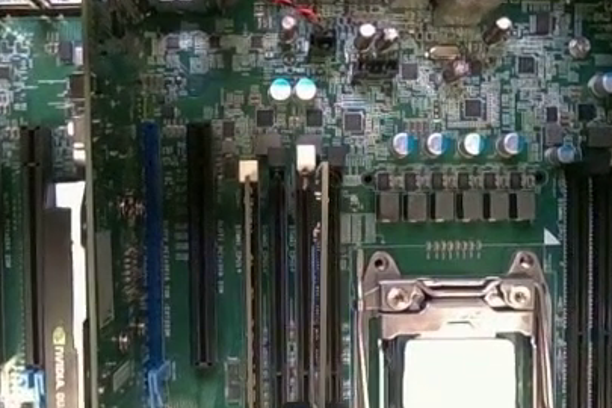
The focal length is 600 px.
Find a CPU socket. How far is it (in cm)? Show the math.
Location: (455, 364)
Opposite edges: (357, 367), (552, 367)
Apparent span = 552 − 357 = 195 px
Real span ≈ 7.4 cm
Depth = focal length × real span ÷ apparent span = 600 × 7.4 ÷ 195 = 22.8 cm
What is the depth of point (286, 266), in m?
0.223
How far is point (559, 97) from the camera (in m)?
0.227
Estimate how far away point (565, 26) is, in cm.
22.6
